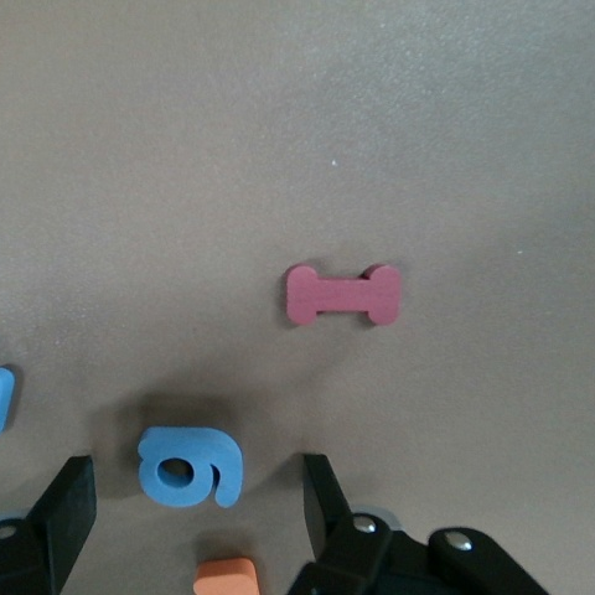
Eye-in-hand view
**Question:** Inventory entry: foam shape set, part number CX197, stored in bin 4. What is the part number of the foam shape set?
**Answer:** The part number is CX197.

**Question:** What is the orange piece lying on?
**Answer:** A plain grey surface.

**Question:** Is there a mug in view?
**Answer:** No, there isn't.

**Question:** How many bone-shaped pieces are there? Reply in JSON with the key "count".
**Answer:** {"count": 1}

